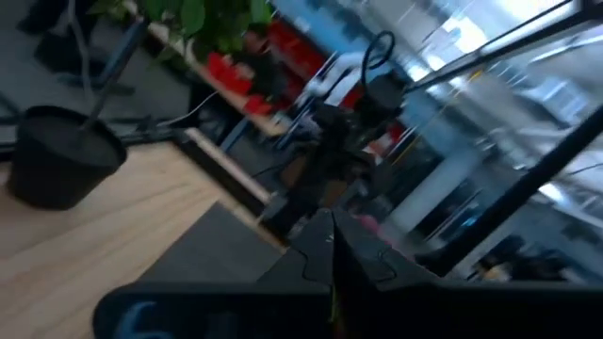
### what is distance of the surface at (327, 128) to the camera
From the viewpoint of this photo, the surface at (327, 128) is 52 cm away.

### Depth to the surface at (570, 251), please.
From where the picture was taken, the surface at (570, 251) is about 432 cm away.

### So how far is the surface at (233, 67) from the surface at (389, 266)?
In the real scene, the surface at (233, 67) and the surface at (389, 266) are separated by 249 cm, point to point.

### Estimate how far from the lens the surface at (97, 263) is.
From the lens, the surface at (97, 263) is about 38 cm away.

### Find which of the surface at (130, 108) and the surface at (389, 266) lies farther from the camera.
Seen from the camera, of the surface at (130, 108) and the surface at (389, 266) the further one is the surface at (130, 108).

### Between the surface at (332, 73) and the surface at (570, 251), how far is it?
The 3D distance between the surface at (570, 251) and the surface at (332, 73) comes to 442 cm.

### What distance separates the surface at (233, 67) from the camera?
Relative to the camera, the surface at (233, 67) sits at a depth of 235 cm.

